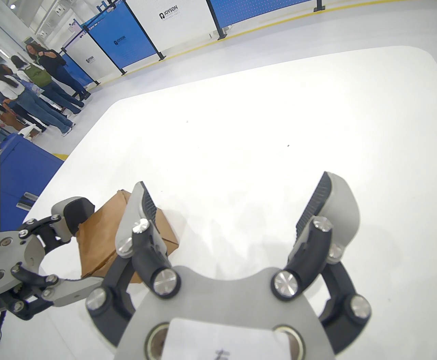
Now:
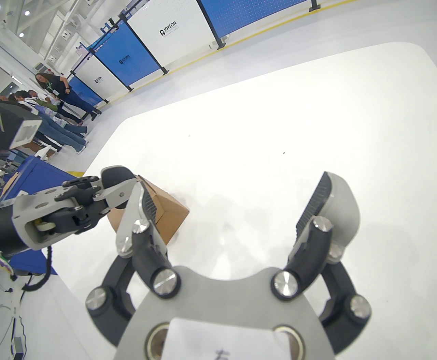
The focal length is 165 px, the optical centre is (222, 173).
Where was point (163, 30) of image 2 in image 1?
[163, 14]
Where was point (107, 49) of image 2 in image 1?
[102, 28]
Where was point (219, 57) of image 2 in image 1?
[220, 48]
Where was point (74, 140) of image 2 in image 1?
[60, 121]
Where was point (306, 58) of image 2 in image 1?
[306, 57]
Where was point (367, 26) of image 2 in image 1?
[369, 32]
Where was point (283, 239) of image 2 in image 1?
[282, 241]
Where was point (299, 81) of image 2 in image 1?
[306, 76]
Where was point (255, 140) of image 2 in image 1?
[257, 134]
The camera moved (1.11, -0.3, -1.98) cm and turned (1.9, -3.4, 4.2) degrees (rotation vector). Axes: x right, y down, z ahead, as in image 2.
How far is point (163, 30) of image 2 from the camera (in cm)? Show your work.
Same point in image 1: (163, 14)
Lens distortion: too large to triangulate
Depth ≈ 299.9 cm
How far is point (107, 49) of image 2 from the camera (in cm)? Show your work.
Same point in image 1: (102, 28)
Lens distortion: too large to triangulate
Depth ≈ 351.8 cm
